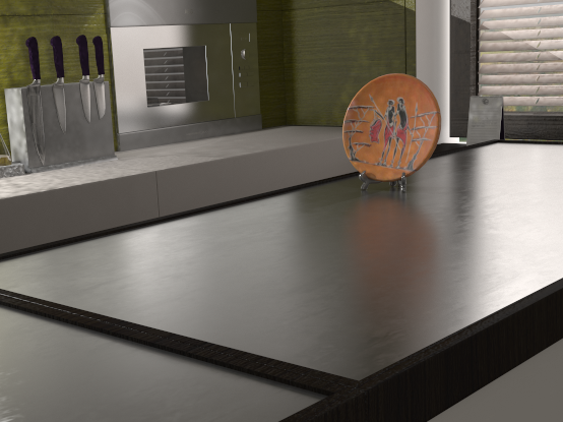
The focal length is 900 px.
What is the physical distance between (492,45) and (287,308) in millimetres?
2350

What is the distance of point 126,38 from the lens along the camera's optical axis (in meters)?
2.76

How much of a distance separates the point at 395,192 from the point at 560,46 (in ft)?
5.20

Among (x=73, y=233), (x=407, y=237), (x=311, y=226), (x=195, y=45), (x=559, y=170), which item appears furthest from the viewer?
(x=195, y=45)

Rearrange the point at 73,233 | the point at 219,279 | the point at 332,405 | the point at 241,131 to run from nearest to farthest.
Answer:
the point at 332,405 → the point at 219,279 → the point at 73,233 → the point at 241,131

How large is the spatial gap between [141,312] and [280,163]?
180 centimetres

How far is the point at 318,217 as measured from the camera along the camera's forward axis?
134 cm

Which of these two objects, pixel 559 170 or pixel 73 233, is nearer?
pixel 559 170

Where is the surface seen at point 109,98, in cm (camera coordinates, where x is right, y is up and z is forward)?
(-49, 32, 255)

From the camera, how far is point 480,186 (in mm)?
1546

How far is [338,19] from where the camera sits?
3.16 m

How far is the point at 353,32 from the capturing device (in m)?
3.13

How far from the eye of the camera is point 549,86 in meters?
2.94

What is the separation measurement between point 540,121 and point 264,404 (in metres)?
2.46

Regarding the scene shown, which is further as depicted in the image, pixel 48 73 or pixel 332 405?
pixel 48 73

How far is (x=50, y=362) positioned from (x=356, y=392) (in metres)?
0.27

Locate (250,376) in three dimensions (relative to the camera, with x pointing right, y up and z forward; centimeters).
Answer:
(-2, -13, 70)

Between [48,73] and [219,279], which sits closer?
[219,279]

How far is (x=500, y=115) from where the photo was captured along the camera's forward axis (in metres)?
2.85

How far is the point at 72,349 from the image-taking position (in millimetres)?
782

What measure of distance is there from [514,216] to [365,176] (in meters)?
0.34

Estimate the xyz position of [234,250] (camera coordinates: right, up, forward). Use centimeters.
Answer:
(-6, -5, 114)

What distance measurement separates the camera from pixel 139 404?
65 centimetres
